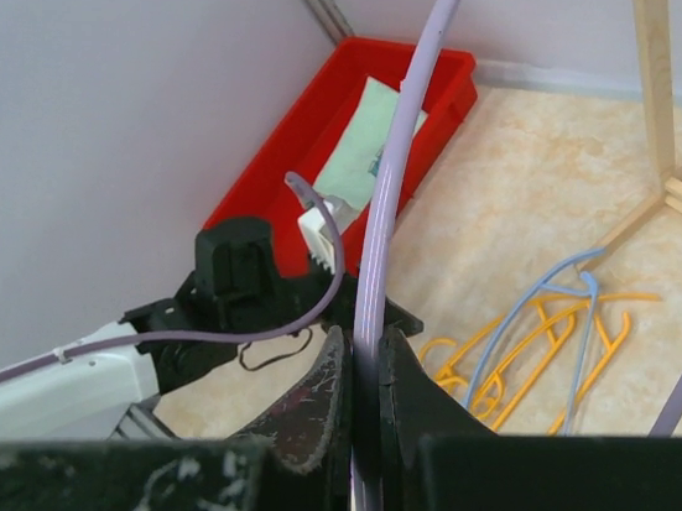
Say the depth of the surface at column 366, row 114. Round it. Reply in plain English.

The depth of the surface at column 366, row 114 is 35 inches.

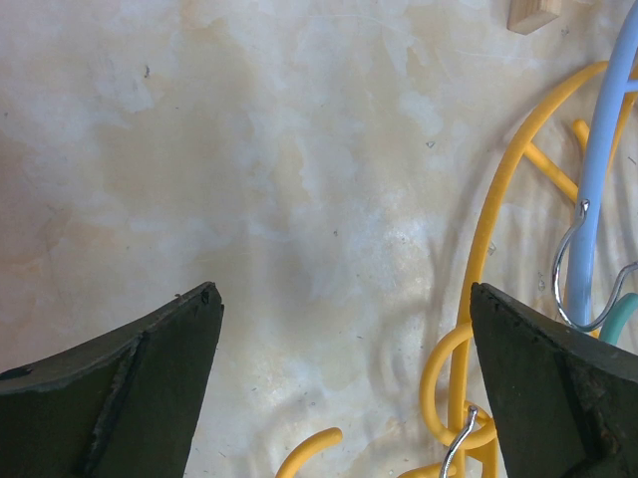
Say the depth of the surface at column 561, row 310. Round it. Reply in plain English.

The depth of the surface at column 561, row 310 is 8 inches.

